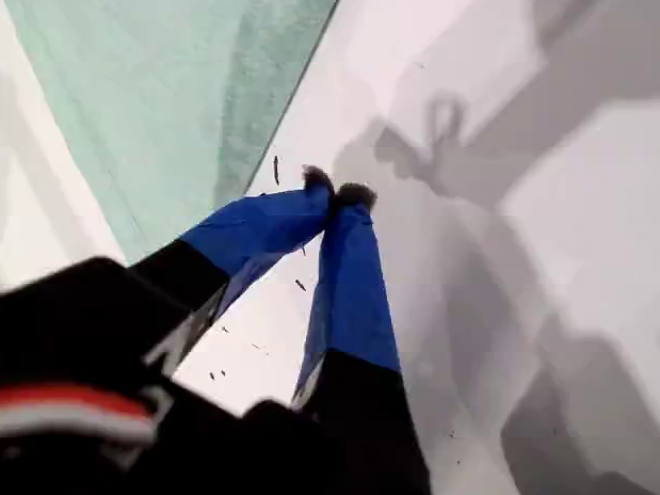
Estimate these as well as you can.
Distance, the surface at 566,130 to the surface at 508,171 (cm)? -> 1.9 cm
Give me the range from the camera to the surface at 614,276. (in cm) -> 14.5 cm
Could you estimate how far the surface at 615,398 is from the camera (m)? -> 0.152 m
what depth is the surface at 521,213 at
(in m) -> 0.157 m
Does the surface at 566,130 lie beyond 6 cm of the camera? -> Yes
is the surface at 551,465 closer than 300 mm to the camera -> Yes
